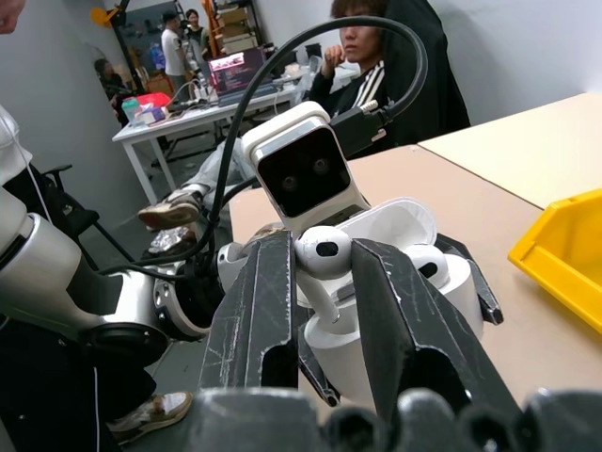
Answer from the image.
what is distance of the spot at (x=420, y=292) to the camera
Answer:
7.0 centimeters
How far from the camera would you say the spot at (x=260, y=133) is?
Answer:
18.7 centimeters
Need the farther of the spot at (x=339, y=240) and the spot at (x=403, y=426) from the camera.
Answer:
the spot at (x=339, y=240)
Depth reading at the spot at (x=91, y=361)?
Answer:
29.7 centimeters
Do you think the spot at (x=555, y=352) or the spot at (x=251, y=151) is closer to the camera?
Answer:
the spot at (x=251, y=151)
